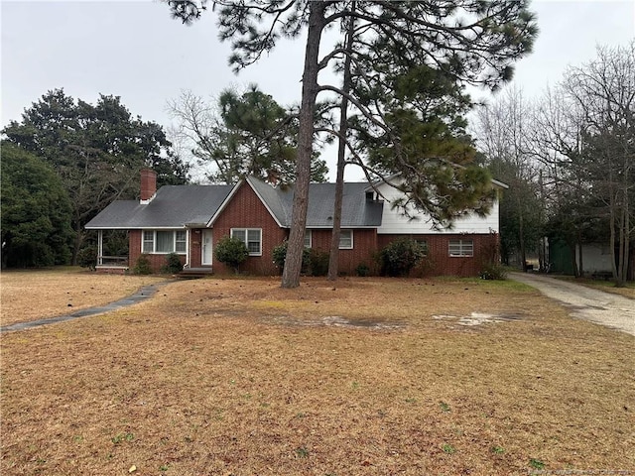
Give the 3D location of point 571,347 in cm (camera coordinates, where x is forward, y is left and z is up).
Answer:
(632, -389, -167)

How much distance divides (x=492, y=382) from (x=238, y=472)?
3077mm

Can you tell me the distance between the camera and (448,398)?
416 centimetres

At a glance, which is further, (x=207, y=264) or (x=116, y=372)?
(x=207, y=264)

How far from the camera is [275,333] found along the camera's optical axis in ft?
23.3

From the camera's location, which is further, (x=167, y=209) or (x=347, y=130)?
(x=167, y=209)

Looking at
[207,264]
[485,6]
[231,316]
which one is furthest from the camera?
[207,264]

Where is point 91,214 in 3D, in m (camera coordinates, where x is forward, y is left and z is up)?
(31.73, 17.30, 1.79)

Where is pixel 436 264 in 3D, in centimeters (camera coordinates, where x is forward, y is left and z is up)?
(2152, -616, -137)

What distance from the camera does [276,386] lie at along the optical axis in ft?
14.6

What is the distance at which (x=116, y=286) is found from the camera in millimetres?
15602

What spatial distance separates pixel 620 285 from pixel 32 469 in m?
20.7

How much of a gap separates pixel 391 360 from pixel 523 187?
81.4ft

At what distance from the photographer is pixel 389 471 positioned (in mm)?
2836

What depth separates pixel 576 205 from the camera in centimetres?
1977

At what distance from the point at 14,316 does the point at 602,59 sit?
22691mm

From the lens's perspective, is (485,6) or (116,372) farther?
(485,6)

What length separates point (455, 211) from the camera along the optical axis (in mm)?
11500

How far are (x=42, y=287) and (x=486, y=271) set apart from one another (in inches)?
731

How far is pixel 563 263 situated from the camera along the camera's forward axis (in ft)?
90.8

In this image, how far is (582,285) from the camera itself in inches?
724

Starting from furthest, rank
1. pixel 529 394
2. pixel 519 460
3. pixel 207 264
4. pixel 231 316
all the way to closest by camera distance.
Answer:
1. pixel 207 264
2. pixel 231 316
3. pixel 529 394
4. pixel 519 460

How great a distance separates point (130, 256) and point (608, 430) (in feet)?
77.9
